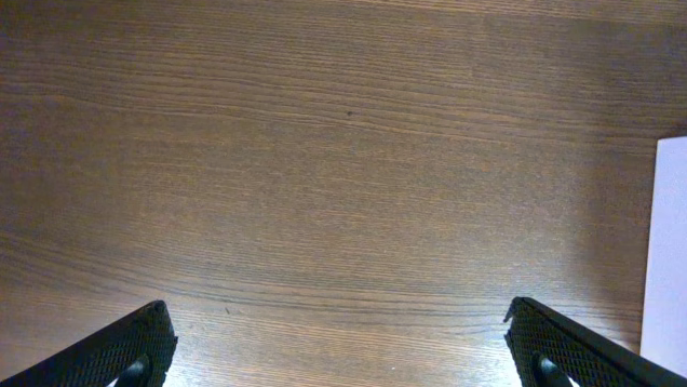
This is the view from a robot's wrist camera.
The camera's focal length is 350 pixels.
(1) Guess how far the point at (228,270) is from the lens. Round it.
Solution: Approximately 31 cm.
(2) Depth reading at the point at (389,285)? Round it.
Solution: Approximately 31 cm.
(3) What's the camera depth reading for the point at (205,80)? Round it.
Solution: Approximately 31 cm.
